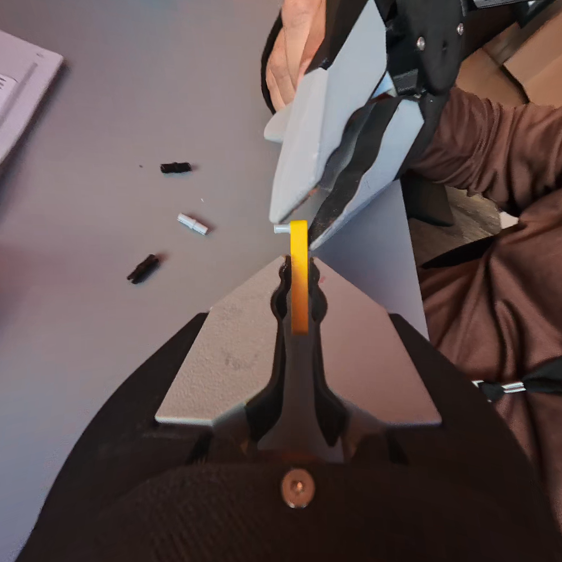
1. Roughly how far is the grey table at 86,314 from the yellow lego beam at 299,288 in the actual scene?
91 mm
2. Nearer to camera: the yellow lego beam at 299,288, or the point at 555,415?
the yellow lego beam at 299,288
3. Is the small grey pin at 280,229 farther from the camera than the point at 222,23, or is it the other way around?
the point at 222,23
